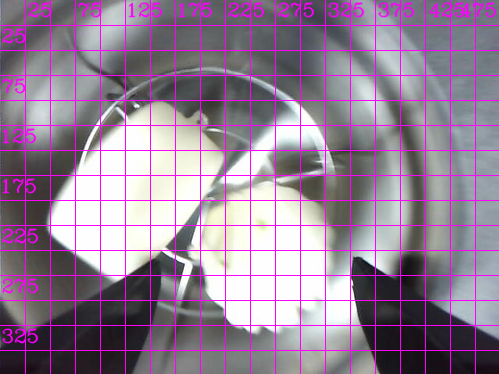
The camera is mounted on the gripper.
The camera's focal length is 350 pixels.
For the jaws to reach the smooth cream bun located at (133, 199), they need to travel 4.3 centimeters to the left, 2.4 centimeters up and 0.8 centimeters forward.
